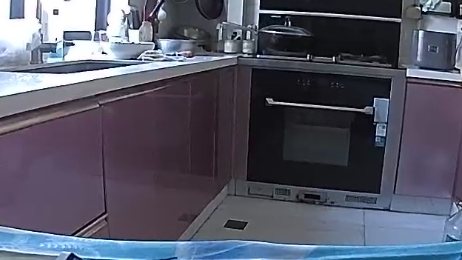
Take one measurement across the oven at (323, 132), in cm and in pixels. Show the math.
True span ≈ 82.0 cm
Edges: (249, 124), (398, 141)
Apparent span = √((398 - 249)² + (141 - 124)²) = 150 px
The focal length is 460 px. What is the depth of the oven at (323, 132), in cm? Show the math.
Distance from the camera = focal length × true span / apparent span = 460 × 82.0 / 150 = 251.5 cm
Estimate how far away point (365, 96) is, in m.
2.374
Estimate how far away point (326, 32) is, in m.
2.735
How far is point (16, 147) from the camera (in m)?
0.799
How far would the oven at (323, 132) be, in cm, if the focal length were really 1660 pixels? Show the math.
Distance from the camera = focal length × true span / apparent span = 1660 × 82.0 / 150 = 907.5 cm
